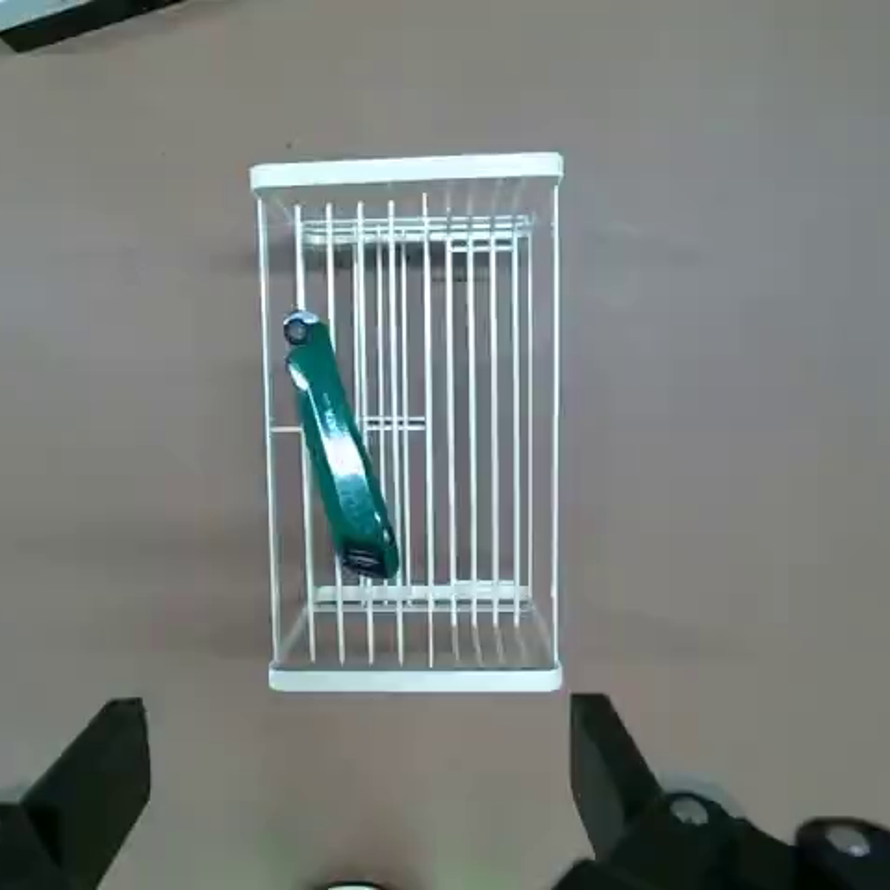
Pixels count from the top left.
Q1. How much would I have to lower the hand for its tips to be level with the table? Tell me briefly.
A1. The drop is 44.1 centimetres.

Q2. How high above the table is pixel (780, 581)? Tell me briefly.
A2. It's 0.0 centimetres up.

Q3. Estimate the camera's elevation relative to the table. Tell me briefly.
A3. The camera is at 59.1 centimetres.

